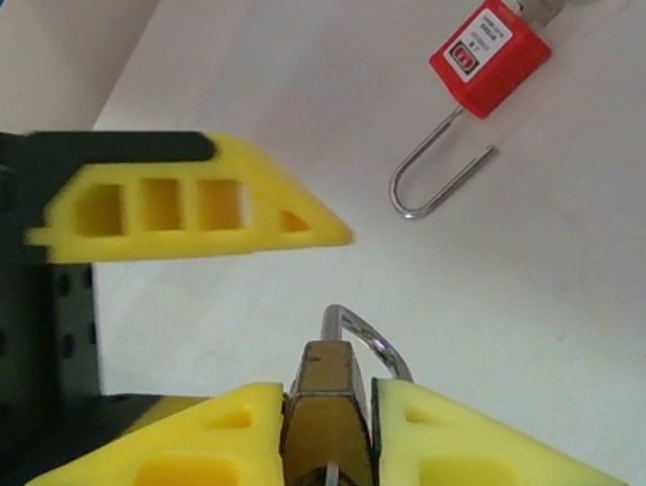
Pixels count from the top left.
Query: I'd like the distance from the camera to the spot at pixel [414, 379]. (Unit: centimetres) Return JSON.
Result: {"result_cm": 29.7}
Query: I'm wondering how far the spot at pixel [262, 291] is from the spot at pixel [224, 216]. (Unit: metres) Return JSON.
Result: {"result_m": 0.257}
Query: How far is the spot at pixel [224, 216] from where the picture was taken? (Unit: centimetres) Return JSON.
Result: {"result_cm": 14.1}
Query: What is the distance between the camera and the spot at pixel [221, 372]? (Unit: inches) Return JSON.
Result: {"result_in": 15.7}
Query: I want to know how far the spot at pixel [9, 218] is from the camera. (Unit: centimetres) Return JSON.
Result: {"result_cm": 12.9}
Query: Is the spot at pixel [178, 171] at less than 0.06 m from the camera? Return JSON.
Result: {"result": false}
